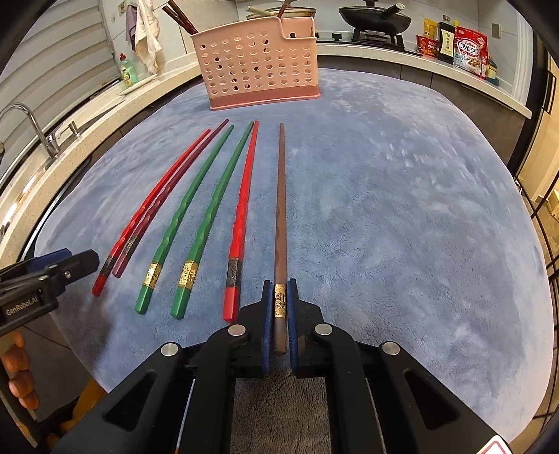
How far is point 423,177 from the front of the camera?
0.552ft

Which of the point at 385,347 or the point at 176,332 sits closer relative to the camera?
the point at 385,347

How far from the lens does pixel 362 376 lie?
0.049 m

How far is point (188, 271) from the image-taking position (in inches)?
5.27

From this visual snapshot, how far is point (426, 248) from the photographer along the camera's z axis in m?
0.127

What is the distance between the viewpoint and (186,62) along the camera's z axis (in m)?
0.661

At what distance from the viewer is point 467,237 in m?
0.125

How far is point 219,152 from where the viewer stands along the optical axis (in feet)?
0.741

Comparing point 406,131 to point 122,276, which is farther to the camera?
point 406,131

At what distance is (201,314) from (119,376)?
0.275ft

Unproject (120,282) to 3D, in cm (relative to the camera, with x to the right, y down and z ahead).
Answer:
(-13.0, 4.4, 13.9)

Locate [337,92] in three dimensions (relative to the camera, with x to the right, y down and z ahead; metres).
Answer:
(0.099, -0.233, 0.317)

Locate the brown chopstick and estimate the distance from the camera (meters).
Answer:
[280,208], 0.163 meters

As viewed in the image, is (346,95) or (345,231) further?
(346,95)

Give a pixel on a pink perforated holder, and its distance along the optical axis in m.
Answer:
(258, 68), 0.265 m

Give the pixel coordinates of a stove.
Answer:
(378, 40)

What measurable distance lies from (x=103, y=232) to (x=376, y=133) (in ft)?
1.063

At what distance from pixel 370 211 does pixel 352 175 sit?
43mm

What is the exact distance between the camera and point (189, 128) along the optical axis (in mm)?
286

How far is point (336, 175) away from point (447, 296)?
131 mm

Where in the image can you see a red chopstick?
(244, 198)
